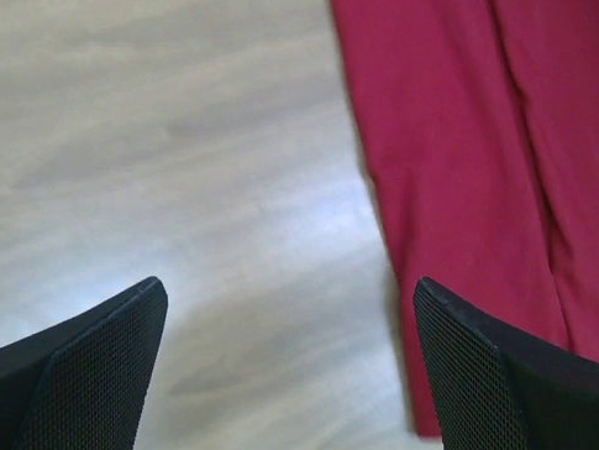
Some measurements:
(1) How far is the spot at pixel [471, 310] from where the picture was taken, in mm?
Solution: 112 mm
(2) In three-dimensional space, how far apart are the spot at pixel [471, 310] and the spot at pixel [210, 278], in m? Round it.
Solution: 0.20 m
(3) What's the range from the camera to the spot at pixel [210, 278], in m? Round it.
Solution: 0.29 m
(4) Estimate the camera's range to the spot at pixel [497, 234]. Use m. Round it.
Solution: 0.33 m
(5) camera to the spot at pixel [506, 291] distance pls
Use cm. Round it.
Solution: 33 cm
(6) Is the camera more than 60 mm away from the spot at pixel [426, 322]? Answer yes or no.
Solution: Yes
